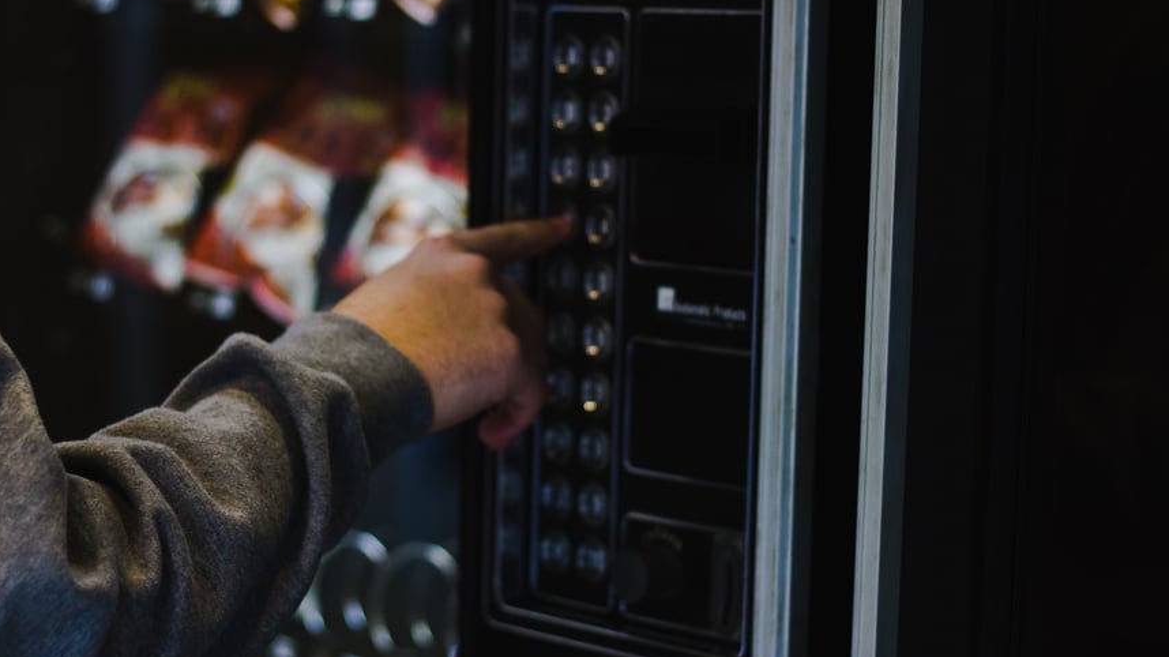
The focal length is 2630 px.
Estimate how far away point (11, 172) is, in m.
1.786
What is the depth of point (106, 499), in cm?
92.3
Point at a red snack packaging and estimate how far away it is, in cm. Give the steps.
Position in the image: (293, 191)
Edges: (230, 288), (364, 78)
Size in pixels = √((364 - 230)² + (288 - 78)²) = 249 px
Actual size ≈ 16.0 cm
Depth = focal length · actual size / size in pixels = 2630 · 16.0 / 249 = 169.0 cm
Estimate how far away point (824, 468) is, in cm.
100.0
